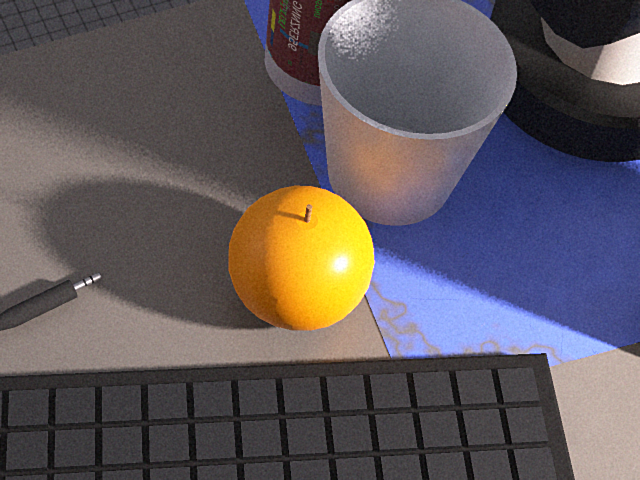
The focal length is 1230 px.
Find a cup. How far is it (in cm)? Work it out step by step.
Location: (412, 91)
Endpoints: (323, 113), (502, 113)
Size in pixels = 502 − 323 = 179 px
Physical size ≈ 8.0 cm
Depth = focal length × physical size ÷ size in pixels = 1230 × 8.0 ÷ 179 = 55.0 cm
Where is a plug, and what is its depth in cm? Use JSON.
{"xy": [43, 302], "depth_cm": 54.6}
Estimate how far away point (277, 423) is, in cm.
51.5
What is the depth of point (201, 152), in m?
0.61
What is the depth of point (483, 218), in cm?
60.6
